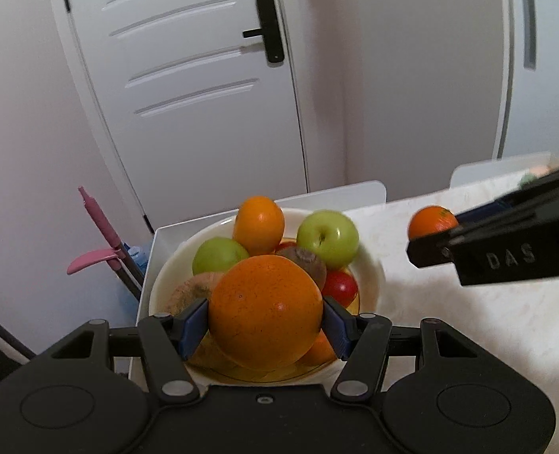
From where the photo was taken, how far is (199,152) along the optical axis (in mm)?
1167

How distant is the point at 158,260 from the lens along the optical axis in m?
0.29

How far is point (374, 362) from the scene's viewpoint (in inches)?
2.81

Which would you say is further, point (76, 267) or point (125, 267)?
point (125, 267)

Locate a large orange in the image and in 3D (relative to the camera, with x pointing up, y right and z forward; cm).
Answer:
[265,311], at (-3.6, -0.6, 12.2)

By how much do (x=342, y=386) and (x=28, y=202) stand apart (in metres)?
0.86

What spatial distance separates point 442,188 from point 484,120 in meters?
0.24

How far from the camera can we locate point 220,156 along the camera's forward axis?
47.11 inches

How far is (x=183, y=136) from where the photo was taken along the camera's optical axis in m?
1.11

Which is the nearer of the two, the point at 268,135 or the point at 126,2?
the point at 126,2

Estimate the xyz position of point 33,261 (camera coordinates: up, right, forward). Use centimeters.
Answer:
(-8.3, -62.8, 56.0)

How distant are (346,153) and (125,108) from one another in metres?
0.95

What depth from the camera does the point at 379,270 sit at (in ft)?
0.78

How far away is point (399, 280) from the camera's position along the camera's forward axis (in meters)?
0.27

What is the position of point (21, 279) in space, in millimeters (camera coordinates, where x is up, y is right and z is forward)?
(-121, -616, 499)

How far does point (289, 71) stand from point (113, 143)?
2.505 feet

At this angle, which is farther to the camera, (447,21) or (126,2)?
(126,2)

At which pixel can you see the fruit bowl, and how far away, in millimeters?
[369,278], 244 millimeters

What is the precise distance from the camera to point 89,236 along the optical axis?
881 mm
